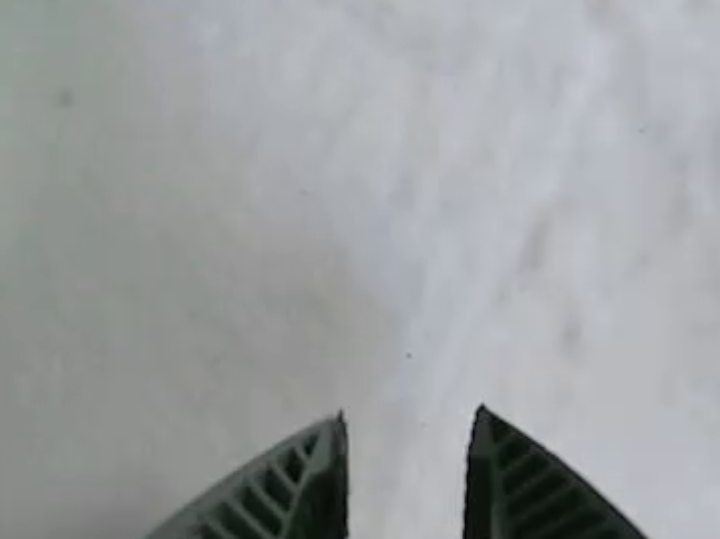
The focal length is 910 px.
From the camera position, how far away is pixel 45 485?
0.599 ft

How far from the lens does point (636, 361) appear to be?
0.164m

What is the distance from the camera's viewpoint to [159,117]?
0.186 meters

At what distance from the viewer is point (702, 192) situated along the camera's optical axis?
0.540 feet

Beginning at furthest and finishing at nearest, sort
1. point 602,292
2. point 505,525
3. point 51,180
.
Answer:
point 51,180 → point 602,292 → point 505,525

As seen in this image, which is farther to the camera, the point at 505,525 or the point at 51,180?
the point at 51,180

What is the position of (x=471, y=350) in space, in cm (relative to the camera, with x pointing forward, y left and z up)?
(16.9, -2.1, -1.5)

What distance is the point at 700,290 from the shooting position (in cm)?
16.3

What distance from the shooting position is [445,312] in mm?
171

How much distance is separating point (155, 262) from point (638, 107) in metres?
0.098

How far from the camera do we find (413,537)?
0.168m

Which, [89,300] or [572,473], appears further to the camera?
[89,300]

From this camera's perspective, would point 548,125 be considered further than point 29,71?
No

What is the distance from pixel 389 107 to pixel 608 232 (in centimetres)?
4.8

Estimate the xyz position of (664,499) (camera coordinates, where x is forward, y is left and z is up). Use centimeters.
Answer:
(16.0, -5.4, -4.1)

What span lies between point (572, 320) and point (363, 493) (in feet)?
0.167

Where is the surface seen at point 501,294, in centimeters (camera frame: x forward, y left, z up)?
(16.9, -2.7, -0.5)

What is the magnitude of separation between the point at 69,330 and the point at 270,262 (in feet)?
0.142

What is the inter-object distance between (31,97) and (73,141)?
0.014m

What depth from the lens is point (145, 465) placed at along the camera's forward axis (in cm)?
17.9

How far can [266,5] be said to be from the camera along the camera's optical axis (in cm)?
18.5

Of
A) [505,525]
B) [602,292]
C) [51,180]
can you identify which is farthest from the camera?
[51,180]

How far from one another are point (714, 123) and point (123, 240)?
11.6cm
